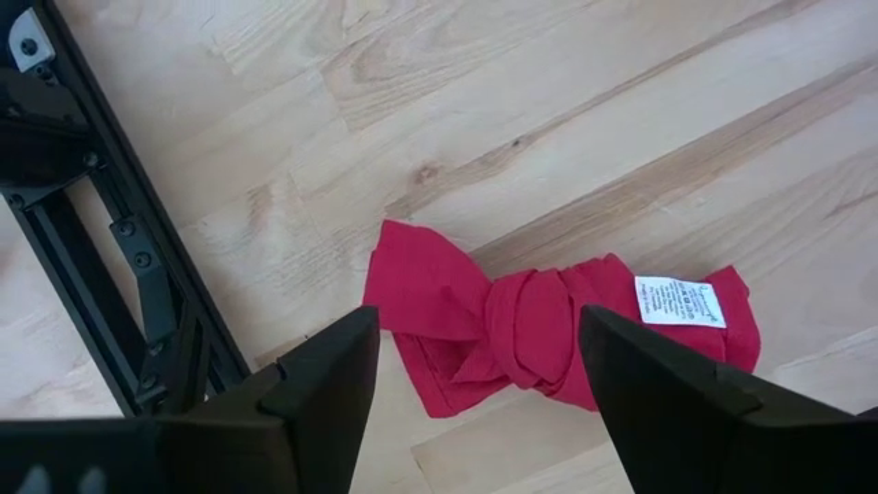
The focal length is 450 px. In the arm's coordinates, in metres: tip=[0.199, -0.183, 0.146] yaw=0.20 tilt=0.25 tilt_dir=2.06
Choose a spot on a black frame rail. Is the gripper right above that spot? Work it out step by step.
Black frame rail: at (137, 261)
Going straight down, the gripper lands at: (480, 253)
Offset right in the image ≈ -0.197 m
Offset up in the image ≈ -0.002 m
Image right, in the arm's axes = (cos(yaw), sin(yaw)) = (cos(0.20), sin(0.20)) = (0.980, 0.199)
Image up, in the arm's axes = (-sin(yaw), cos(yaw)) = (-0.199, 0.980)
Move = offset right × image right + offset up × image up = -0.197 × (0.980, 0.199) + (-0.002) × (-0.199, 0.980) = (-0.193, -0.041) m
Target = tip + move = (0.199, -0.183) + (-0.193, -0.041) = (0.006, -0.224) m
Length of the move = √((-0.193)² + (-0.041)²) = 0.197 m
Lined up (within 0.02 m)? 0.197 ≥ 0.02, so no
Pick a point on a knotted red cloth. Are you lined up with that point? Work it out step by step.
Knotted red cloth: at (550, 330)
Going straight down, the gripper lands at: (480, 253)
Offset right in the image ≈ 0.034 m
Offset up in the image ≈ -0.031 m
Image right, in the arm's axes = (cos(yaw), sin(yaw)) = (cos(0.20), sin(0.20)) = (0.980, 0.199)
Image up, in the arm's axes = (-sin(yaw), cos(yaw)) = (-0.199, 0.980)
Move = offset right × image right + offset up × image up = 0.034 × (0.980, 0.199) + (-0.031) × (-0.199, 0.980) = (0.039, -0.024) m
Target = tip + move = (0.199, -0.183) + (0.039, -0.024) = (0.238, -0.207) m
Length of the move = √(0.039² + (-0.024)²) = 0.046 m
Lined up (within 0.02 m)? 0.046 ≥ 0.02, so no
